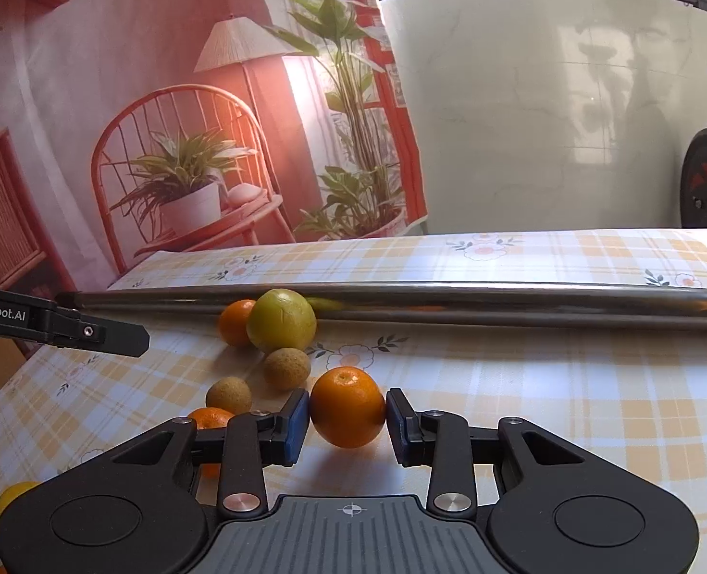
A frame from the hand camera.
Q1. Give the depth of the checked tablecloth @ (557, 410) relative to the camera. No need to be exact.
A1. Close to 15 cm.

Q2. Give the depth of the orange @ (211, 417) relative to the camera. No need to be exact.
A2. Close to 17 cm.

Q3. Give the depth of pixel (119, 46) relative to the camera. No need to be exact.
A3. Close to 50 cm.

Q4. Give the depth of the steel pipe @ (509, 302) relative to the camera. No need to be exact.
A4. Close to 20 cm.

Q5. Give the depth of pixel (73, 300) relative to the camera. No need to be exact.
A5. Close to 47 cm.

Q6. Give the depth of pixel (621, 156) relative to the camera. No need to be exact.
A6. Close to 93 cm.

